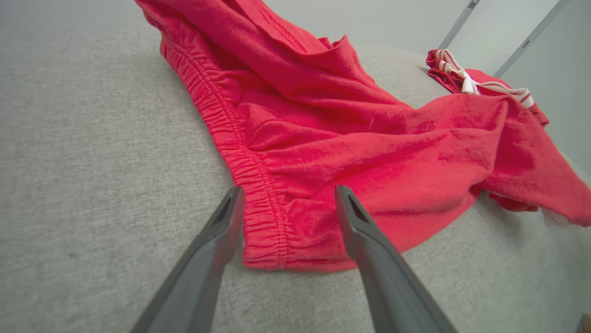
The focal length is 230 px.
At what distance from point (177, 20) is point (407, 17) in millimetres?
995

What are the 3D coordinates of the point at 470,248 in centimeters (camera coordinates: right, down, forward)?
(12.5, 5.1, 15.7)

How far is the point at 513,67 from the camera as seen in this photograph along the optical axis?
96.3cm

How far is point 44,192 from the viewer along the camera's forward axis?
0.095 metres

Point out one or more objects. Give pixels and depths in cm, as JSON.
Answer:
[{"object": "garment", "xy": [346, 139], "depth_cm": 13.3}]

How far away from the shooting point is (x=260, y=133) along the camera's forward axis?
13.5 cm

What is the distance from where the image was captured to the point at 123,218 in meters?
0.099

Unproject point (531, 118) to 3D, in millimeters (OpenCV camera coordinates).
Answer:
(187, -47, 170)

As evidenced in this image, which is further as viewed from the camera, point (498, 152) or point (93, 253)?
point (498, 152)

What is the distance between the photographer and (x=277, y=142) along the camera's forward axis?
135mm

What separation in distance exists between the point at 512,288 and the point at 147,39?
0.354 m

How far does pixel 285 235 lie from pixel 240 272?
0.026 metres

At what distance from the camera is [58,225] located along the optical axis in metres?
0.089

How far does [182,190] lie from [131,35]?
0.184 meters

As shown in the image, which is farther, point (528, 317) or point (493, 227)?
point (493, 227)

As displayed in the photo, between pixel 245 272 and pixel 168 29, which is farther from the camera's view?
pixel 168 29

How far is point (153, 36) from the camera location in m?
0.206

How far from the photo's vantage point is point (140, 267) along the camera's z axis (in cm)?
9.0
